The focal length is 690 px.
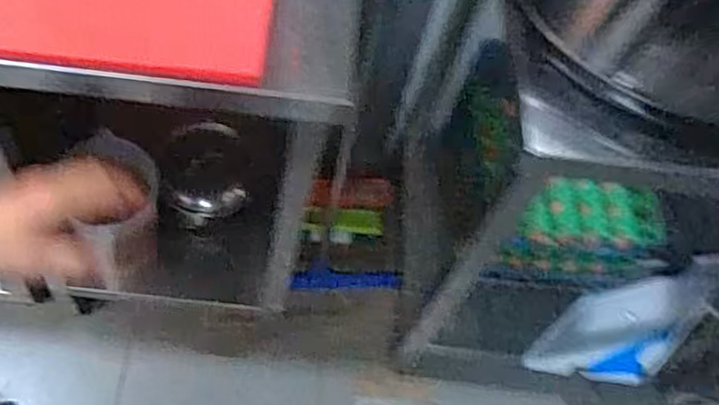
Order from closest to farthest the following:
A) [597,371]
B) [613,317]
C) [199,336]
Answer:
[597,371] < [613,317] < [199,336]

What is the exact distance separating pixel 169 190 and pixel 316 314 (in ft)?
1.41

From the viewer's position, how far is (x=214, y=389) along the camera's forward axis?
4.719ft

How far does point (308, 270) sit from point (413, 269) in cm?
22.3

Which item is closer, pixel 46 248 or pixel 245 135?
pixel 46 248

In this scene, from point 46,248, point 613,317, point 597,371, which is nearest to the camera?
point 46,248

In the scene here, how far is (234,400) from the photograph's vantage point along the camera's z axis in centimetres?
143.6

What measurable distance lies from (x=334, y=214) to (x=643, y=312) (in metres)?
0.61

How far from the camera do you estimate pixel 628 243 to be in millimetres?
1286

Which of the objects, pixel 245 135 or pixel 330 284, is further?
pixel 330 284

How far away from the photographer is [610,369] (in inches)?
46.92

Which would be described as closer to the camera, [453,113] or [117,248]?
[117,248]

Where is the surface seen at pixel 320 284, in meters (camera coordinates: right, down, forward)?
(-0.086, 0.175, 1.505)

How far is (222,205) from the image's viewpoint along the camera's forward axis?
4.290ft

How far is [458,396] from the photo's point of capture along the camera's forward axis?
1.49 m

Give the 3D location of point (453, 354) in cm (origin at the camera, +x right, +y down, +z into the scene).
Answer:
(18.5, 30.5, 146.0)

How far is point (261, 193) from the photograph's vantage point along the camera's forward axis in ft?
4.33

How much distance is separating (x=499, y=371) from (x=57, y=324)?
3.041 ft

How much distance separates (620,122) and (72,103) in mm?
897

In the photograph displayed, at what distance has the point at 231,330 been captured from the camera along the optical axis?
147.8cm

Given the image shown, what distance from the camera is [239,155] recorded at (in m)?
1.31

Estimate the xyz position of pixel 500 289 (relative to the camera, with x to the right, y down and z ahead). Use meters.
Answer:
(0.275, 0.172, 1.438)

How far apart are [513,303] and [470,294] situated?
0.08 m
